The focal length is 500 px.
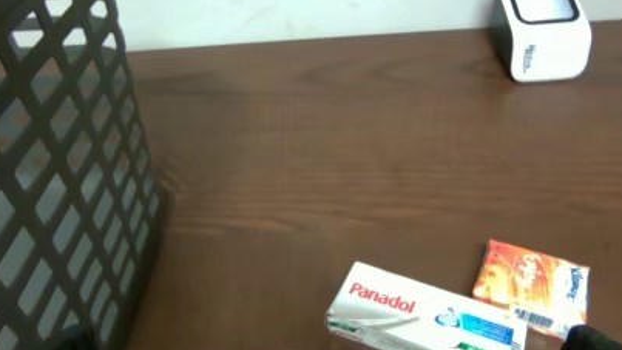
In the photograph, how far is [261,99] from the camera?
0.582 meters

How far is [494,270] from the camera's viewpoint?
0.353 meters

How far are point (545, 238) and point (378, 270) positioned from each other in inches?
5.87

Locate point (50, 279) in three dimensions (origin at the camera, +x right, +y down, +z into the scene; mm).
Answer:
(-127, 51, 248)

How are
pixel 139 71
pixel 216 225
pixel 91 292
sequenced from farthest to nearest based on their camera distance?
pixel 139 71, pixel 216 225, pixel 91 292

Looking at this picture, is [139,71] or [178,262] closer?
[178,262]

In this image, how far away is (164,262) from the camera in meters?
0.420

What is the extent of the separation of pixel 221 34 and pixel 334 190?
0.324 m

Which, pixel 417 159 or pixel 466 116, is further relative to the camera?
pixel 466 116

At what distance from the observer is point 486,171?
0.466 metres

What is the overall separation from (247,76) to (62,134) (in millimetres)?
377

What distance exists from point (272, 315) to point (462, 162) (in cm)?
23.3

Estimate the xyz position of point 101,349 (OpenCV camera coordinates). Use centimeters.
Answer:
(-13.0, 10.8, 31.4)

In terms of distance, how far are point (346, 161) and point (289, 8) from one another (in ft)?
0.865

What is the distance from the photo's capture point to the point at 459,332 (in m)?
0.326

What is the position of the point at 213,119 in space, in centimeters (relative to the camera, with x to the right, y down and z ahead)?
(-10.7, -6.1, 55.9)

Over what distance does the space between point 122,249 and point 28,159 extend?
4.29 inches

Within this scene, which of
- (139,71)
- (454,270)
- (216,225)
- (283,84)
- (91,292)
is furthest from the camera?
(139,71)

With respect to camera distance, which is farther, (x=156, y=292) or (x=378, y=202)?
(x=378, y=202)

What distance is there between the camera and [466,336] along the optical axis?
0.324m

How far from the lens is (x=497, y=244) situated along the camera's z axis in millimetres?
378

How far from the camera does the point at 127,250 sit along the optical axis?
1.136 feet

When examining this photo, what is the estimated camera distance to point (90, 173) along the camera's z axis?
0.298 m
